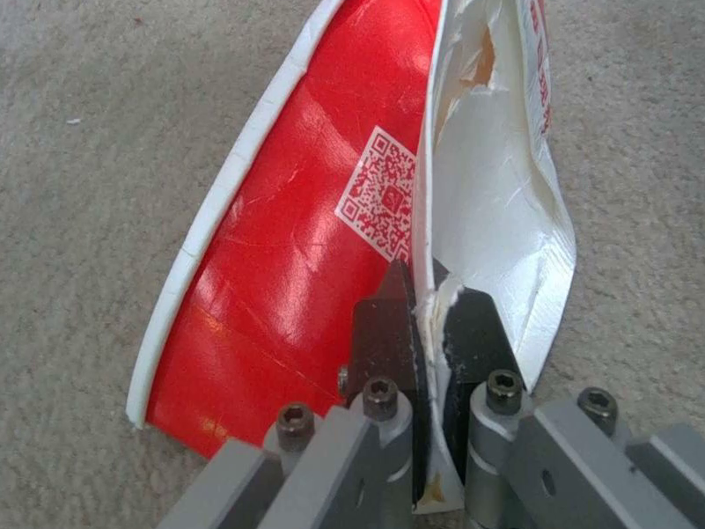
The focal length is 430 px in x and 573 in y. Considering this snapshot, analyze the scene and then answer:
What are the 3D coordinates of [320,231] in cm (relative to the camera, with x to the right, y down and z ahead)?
(-0.9, -0.7, 13.3)

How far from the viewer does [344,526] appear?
0.234 ft

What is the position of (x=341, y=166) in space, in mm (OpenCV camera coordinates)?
(-3, -23, 140)

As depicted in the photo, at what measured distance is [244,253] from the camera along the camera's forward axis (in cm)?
12.9

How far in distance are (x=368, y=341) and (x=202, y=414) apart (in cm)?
5.2

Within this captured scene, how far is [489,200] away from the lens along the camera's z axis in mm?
141

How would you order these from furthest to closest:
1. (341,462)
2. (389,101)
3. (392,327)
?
1. (389,101)
2. (392,327)
3. (341,462)

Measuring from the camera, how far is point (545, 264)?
13.6cm

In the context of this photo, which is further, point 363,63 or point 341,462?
point 363,63

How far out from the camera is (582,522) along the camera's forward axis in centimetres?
6.6

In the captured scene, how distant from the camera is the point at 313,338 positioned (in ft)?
0.403

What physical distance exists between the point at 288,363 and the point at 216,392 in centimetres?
2.1

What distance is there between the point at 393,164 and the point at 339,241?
0.028 metres

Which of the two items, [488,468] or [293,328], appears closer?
[488,468]

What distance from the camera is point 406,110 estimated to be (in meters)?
0.148

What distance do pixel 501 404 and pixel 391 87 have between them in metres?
0.094

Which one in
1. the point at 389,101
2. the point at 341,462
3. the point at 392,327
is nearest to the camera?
the point at 341,462

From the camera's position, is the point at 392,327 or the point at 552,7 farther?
the point at 552,7

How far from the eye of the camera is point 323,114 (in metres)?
0.144

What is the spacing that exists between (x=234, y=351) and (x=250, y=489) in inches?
2.07

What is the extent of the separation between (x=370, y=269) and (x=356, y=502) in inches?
2.55

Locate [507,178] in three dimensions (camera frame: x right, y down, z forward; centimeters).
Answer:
(5.2, -2.2, 14.2)

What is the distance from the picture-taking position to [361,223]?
13.6cm
